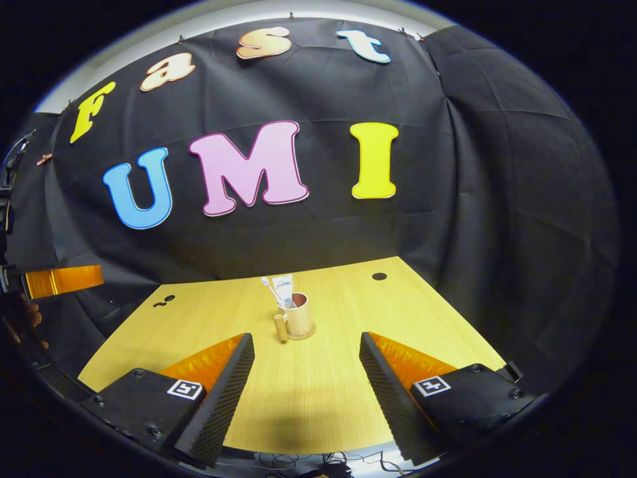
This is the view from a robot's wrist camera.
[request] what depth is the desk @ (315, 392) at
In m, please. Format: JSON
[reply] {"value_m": 0.313}
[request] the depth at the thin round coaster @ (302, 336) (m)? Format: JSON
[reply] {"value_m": 0.489}
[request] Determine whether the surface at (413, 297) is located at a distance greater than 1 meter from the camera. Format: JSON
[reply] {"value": false}
